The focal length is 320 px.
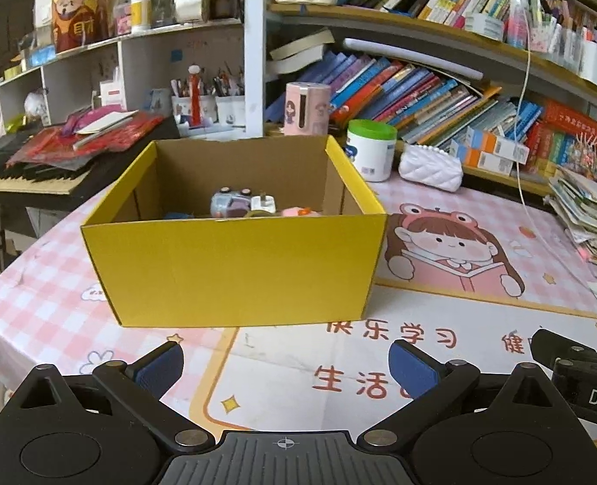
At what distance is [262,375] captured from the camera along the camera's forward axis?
25.0 centimetres

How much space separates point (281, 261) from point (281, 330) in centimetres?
7.8

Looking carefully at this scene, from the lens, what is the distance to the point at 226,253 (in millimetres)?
238

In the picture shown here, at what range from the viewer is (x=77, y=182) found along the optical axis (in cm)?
52.1

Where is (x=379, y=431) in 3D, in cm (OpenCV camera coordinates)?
(1.8, 4.1, 6.0)

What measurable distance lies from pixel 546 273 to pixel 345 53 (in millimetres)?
593

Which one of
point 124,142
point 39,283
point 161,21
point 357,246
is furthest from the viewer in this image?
point 161,21

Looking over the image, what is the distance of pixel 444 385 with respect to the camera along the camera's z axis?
7.9 cm

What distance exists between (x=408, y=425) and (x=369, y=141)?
53.7cm

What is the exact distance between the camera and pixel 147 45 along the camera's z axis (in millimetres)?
756

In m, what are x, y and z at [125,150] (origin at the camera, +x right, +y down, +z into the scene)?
(-0.356, -0.196, 0.583)

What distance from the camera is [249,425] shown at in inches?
8.32

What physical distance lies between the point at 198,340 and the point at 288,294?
9.4 centimetres

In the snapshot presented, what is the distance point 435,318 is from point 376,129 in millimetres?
365

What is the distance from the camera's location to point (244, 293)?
0.869ft

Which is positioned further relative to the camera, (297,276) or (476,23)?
(476,23)

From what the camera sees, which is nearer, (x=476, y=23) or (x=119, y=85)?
(x=476, y=23)

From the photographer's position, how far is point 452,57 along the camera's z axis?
59.3cm

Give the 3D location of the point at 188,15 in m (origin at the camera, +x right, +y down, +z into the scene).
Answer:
(-0.212, -0.462, 0.504)

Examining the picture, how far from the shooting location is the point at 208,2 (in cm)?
56.5

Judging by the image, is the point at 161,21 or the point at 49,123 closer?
the point at 161,21

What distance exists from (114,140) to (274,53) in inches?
15.45

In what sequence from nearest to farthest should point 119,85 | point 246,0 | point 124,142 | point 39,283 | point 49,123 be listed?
point 39,283 < point 246,0 < point 124,142 < point 119,85 < point 49,123
